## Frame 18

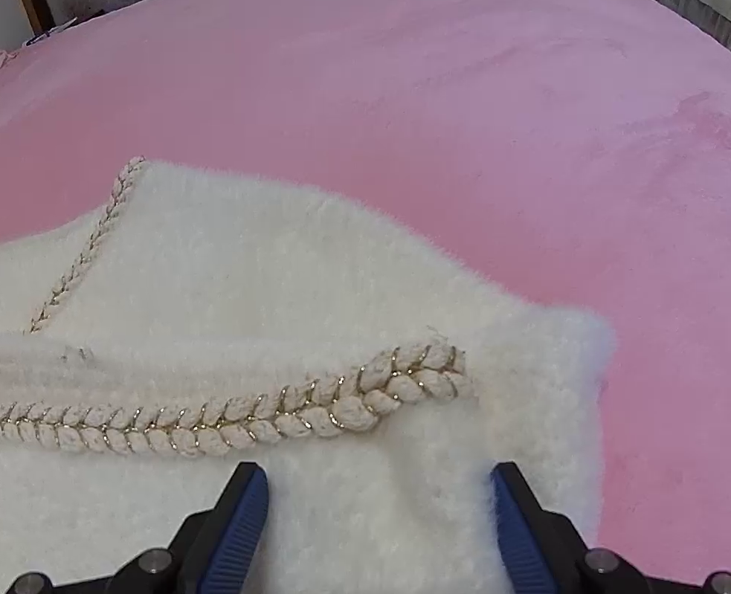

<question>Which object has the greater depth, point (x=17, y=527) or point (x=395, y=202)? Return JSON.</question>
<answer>{"estimate": "point (x=395, y=202)"}</answer>
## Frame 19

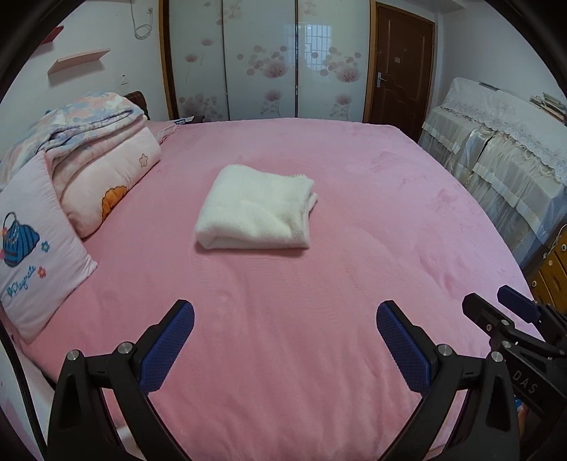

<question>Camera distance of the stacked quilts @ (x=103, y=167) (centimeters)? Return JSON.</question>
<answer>{"estimate_cm": 55.5}</answer>
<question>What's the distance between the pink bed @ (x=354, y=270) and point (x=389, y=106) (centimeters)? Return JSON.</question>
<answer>{"estimate_cm": 280.6}</answer>
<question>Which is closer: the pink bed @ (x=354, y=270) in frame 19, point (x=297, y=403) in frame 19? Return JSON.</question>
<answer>{"estimate": "point (x=297, y=403) in frame 19"}</answer>
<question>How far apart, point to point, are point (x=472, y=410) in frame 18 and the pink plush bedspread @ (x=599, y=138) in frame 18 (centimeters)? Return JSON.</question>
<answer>{"estimate_cm": 20.6}</answer>
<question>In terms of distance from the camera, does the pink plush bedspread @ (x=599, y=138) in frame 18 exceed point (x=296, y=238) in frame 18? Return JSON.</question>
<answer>{"estimate": true}</answer>
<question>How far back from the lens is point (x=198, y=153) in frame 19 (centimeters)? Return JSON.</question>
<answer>{"estimate_cm": 95.5}</answer>
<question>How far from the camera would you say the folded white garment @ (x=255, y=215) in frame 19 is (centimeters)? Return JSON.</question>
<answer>{"estimate_cm": 49.8}</answer>
